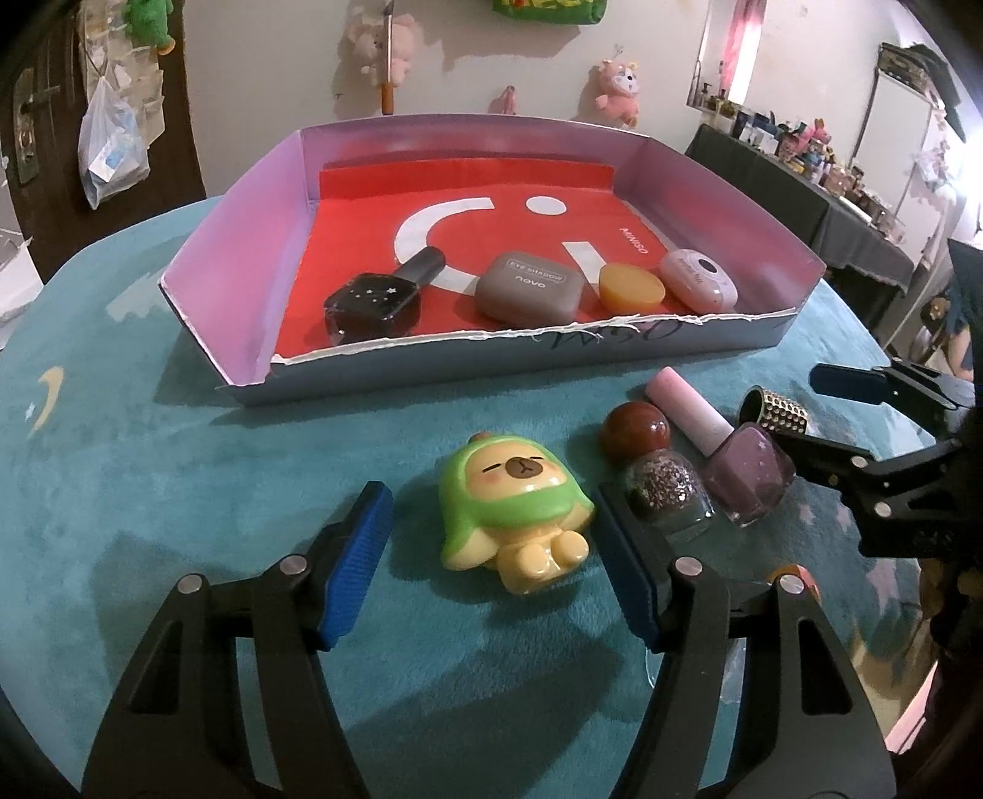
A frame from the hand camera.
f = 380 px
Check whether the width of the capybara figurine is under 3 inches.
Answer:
yes
